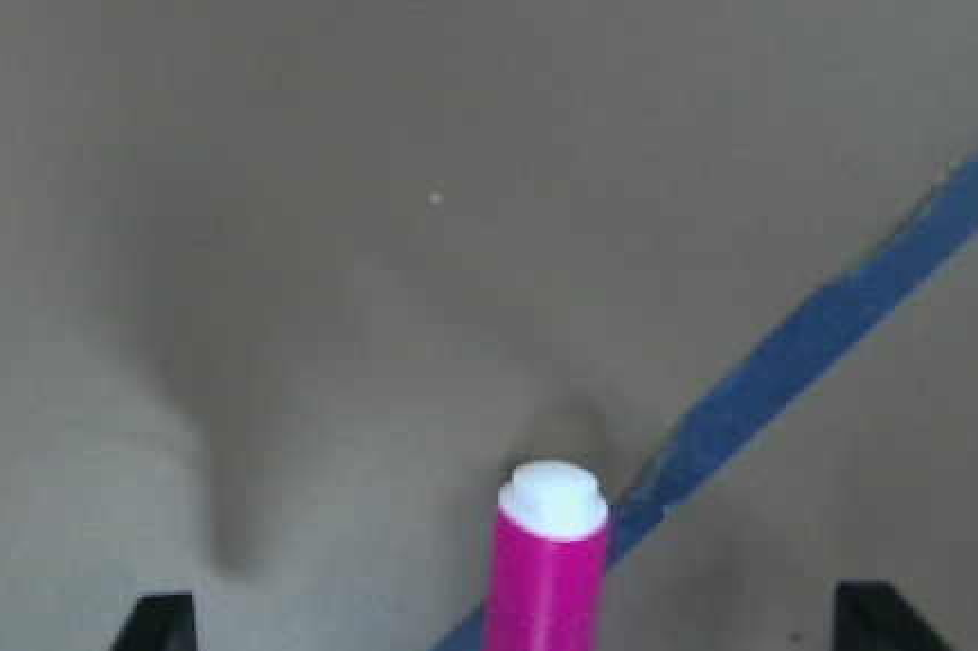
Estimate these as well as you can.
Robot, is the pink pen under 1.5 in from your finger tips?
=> Yes.
